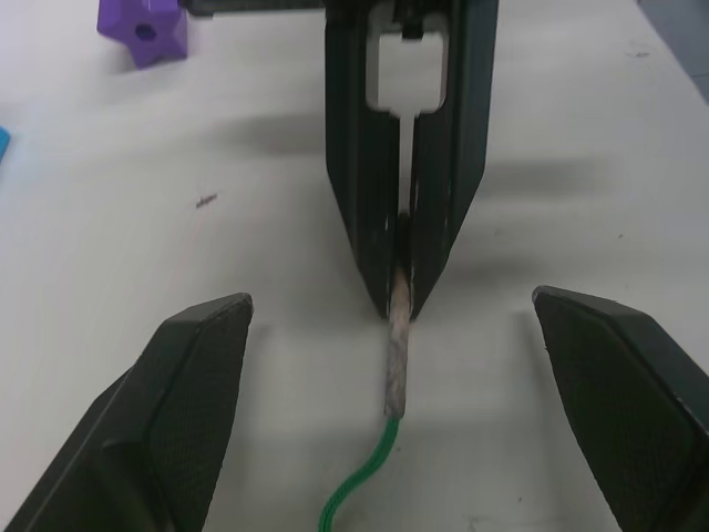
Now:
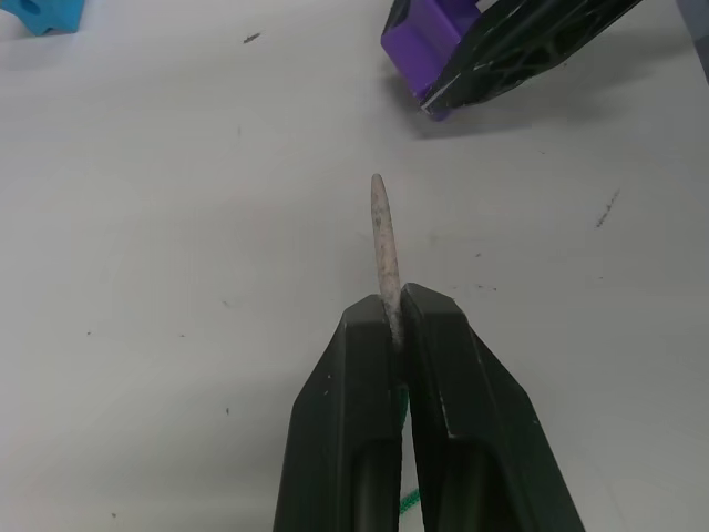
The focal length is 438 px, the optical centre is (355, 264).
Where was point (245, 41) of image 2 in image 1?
[199, 204]
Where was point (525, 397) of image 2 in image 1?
on the gripper
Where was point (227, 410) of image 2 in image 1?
out of view
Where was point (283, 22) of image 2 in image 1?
[247, 179]
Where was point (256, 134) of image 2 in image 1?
hidden
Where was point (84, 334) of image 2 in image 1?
out of view
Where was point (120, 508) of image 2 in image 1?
out of view
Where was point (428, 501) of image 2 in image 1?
on the gripper
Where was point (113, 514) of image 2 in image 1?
out of view
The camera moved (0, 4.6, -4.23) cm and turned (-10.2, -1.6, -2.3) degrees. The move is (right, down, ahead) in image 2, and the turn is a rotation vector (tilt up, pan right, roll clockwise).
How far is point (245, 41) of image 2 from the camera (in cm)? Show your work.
Same point in image 1: (199, 204)
Lens distortion: small
Corrected for the turn = (199, 204) rotated by (10.2, 1.6, 2.3) degrees = (211, 116)
Disparity in y = 116 - 41 = 75 px
Pixels from centre = 116 - 264 = -148 px
Depth = (focal length * move down - pixels from centre * move ahead) / disparity = (438 * 4.6 - (-148) * (-4.23)) / 75 = (2014.8 - 626.04) / 75 = 1388.76 / 75 = 18.5 cm
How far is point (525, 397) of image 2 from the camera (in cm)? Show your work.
Same point in image 1: it moves with the camera, so can't triangulate
Depth by eye ≈ 6.6 cm
